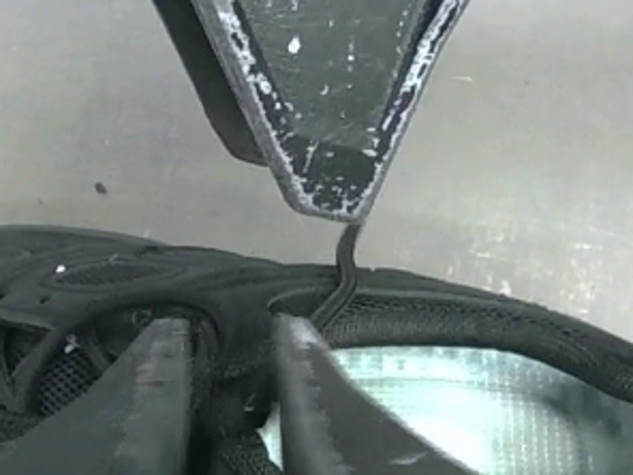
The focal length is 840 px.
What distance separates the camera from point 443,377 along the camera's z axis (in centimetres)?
22.8

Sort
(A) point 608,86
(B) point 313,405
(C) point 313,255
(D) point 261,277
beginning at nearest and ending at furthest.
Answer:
1. (B) point 313,405
2. (D) point 261,277
3. (C) point 313,255
4. (A) point 608,86

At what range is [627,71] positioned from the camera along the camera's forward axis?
0.312 m

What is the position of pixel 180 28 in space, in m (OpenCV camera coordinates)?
(-0.022, -0.034, 0.135)

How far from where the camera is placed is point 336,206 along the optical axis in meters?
0.120

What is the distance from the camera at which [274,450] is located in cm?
16.9

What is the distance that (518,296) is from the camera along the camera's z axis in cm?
28.6

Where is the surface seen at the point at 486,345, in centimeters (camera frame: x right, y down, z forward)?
(3.7, 2.4, 19.1)

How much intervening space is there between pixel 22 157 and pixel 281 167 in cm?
21.2

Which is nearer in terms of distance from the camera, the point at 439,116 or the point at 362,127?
the point at 362,127

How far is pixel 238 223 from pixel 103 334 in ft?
0.387

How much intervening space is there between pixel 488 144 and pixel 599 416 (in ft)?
0.375

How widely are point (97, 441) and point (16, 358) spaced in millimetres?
111

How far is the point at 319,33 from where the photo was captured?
0.354 feet

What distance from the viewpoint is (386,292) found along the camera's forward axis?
7.73 inches

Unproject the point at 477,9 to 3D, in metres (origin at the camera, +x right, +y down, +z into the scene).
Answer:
(0.060, -0.085, 0.320)

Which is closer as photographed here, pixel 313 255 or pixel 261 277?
pixel 261 277

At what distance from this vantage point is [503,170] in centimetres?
30.0

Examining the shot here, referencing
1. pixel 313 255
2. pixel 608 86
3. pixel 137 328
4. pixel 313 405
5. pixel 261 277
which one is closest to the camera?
pixel 313 405

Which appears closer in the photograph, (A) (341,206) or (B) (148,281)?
(A) (341,206)

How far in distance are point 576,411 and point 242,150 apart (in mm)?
123

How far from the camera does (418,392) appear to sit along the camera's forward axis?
0.746 feet

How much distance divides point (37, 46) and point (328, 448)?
0.267 meters
